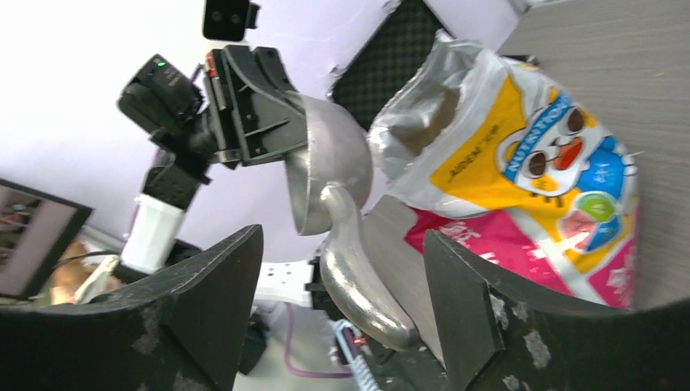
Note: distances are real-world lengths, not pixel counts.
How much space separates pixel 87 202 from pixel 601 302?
845mm

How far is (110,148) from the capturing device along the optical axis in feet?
2.21

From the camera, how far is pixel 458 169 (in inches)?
11.36

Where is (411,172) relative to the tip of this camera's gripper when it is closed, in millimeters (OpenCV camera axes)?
(55, -36, 133)

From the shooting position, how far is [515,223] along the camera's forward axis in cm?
32.3

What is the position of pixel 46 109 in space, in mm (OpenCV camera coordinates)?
(-538, -156, 624)

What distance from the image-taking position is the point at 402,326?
11.4cm

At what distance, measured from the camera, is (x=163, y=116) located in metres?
0.35

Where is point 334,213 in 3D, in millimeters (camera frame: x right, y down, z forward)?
(-6, 8, 165)

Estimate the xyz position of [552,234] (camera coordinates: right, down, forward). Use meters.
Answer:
(0.188, 0.034, 0.320)

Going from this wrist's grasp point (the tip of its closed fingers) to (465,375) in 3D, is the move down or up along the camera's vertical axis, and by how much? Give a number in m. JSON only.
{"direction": "down", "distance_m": 0.034}

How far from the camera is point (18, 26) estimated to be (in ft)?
1.89

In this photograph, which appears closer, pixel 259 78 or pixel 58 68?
pixel 259 78

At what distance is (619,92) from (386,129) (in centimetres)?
38.6

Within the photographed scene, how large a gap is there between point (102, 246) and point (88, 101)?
0.938ft

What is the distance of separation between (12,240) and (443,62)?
774 mm

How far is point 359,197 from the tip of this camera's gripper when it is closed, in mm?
49

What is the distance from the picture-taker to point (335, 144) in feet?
0.61

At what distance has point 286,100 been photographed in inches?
10.63

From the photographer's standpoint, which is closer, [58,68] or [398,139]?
[398,139]

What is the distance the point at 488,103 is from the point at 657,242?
28.2cm

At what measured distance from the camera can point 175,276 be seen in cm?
9.2

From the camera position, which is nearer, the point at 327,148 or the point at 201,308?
the point at 201,308

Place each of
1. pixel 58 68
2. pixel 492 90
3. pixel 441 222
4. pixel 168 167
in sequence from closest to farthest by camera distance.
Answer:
pixel 492 90 < pixel 441 222 < pixel 168 167 < pixel 58 68

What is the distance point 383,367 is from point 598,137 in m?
0.43

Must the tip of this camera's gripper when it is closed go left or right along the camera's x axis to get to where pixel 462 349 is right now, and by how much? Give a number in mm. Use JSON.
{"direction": "right", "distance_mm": 37}

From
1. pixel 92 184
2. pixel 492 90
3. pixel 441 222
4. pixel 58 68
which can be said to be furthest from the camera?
pixel 92 184
